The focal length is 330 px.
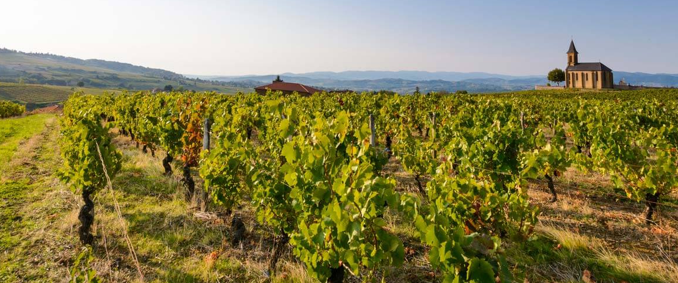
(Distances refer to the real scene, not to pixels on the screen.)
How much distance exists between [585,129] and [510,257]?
8.22 meters

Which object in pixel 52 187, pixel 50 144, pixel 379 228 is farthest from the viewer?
pixel 50 144

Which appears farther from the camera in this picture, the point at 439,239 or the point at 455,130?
the point at 455,130

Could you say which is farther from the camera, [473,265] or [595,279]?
[595,279]

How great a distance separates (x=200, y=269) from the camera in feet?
14.0

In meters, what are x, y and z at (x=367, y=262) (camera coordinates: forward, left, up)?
(2.79, -0.24, -1.03)

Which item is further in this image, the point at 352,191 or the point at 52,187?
the point at 52,187

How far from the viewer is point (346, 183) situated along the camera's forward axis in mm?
2807

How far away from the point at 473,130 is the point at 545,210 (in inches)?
86.1

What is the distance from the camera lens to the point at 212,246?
4.92 m

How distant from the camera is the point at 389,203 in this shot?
239 cm

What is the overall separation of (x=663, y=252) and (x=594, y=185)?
3.86m

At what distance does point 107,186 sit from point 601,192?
1080 centimetres

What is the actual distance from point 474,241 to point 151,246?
14.9ft

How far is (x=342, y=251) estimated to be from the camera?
2941mm

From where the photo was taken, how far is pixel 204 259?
4.44m

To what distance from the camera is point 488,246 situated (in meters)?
2.62

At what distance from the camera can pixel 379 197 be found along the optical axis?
2.47 metres

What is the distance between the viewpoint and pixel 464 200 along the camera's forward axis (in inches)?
139

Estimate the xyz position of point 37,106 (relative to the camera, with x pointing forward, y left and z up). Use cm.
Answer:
(7092, 6523, 747)

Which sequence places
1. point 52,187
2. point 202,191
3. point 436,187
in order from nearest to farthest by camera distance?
point 436,187
point 202,191
point 52,187

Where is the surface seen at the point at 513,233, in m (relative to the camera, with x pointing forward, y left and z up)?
(4.19, -2.23, -1.17)

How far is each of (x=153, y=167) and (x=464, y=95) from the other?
52.0ft
